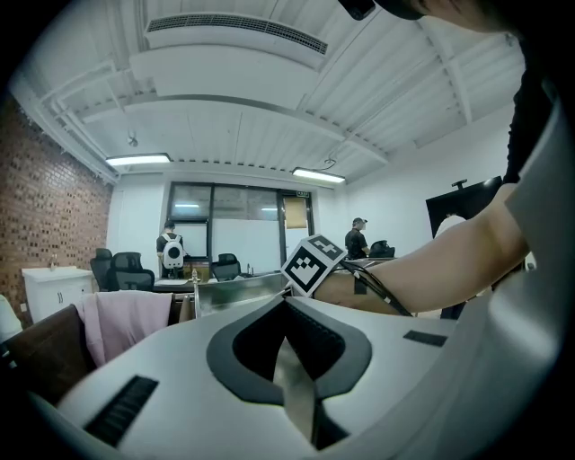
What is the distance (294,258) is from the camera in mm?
210

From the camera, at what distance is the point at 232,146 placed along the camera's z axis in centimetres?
212.6

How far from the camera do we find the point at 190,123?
1.408m

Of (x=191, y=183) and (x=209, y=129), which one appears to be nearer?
(x=209, y=129)

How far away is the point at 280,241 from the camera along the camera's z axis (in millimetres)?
3243

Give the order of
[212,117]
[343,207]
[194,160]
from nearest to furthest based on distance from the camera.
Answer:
1. [212,117]
2. [194,160]
3. [343,207]

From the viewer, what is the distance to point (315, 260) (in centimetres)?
19.1

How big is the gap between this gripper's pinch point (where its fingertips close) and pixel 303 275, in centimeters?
8.9

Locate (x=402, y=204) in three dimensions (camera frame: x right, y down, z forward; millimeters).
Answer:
(2293, -515, 2219)

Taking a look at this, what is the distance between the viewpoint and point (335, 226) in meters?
3.660

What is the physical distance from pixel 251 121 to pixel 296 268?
7.376 feet

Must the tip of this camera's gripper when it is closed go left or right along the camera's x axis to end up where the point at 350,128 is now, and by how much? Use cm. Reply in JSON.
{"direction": "right", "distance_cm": 104.8}

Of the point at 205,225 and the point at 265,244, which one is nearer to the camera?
the point at 205,225

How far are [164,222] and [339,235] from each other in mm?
4166

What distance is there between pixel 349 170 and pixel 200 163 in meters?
3.450

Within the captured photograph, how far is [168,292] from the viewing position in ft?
3.990

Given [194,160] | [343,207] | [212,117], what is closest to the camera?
[212,117]

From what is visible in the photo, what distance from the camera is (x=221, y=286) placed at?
1.305ft

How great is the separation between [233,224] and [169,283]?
1795 millimetres

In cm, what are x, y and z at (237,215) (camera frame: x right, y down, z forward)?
(-113.5, -33.9, 297.1)

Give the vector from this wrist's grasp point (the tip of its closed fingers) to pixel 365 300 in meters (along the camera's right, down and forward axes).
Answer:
(0.111, 0.055, 0.068)

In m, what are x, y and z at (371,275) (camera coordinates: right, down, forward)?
(0.128, 0.069, 0.181)

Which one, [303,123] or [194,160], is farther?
[194,160]

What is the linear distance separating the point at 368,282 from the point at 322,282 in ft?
0.231

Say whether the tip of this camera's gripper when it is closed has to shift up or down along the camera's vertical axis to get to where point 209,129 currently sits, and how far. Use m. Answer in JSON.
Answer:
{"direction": "up", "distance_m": 1.589}

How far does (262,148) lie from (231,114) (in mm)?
909

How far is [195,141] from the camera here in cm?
178.1
